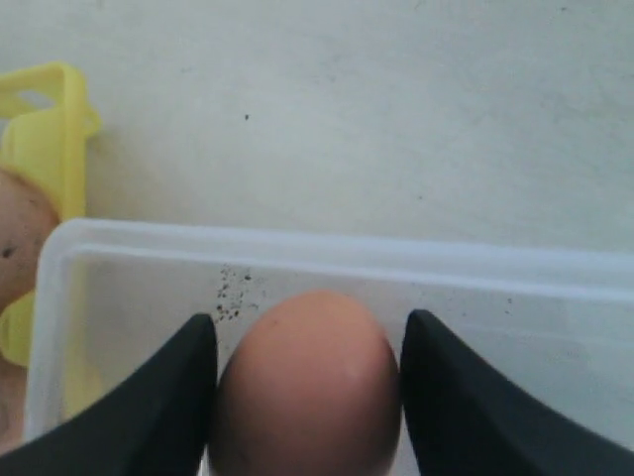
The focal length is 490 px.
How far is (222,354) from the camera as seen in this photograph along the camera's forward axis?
150 mm

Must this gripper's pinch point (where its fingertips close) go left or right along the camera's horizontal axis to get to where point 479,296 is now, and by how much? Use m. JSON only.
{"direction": "right", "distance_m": 0.044}

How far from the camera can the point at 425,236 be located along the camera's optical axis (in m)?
0.136

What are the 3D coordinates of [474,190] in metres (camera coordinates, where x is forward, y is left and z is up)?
(0.133, -0.043, 0.007)

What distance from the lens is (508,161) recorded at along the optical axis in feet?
0.431

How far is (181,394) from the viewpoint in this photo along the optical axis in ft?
0.293

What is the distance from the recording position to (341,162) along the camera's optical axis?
146 millimetres

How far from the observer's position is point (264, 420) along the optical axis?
9.1 centimetres

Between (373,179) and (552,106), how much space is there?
5.0 centimetres

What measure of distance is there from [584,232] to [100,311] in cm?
14.9

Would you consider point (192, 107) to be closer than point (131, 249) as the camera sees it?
No

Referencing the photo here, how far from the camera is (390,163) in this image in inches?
5.57

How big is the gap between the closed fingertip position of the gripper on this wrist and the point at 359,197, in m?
0.046

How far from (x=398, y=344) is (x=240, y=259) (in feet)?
0.219

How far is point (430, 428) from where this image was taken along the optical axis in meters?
0.099

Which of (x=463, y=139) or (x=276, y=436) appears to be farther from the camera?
(x=463, y=139)

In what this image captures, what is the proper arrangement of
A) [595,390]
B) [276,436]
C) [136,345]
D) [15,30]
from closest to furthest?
[276,436] → [595,390] → [136,345] → [15,30]

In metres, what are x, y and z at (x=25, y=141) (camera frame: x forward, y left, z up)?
(0.131, 0.077, 0.020)

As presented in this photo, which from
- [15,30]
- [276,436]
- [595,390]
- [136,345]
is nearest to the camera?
[276,436]

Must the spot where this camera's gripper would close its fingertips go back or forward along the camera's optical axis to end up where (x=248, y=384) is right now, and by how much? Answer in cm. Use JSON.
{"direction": "back", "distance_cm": 2.6}

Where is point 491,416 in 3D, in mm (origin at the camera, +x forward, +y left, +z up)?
(74, -27, -30)

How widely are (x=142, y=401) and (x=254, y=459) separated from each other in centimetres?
2.4

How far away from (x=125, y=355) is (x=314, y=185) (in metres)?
0.084

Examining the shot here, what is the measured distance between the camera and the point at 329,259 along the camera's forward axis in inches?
3.16

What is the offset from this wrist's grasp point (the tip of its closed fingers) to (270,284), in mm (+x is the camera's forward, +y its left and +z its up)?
(28, 13, 12)
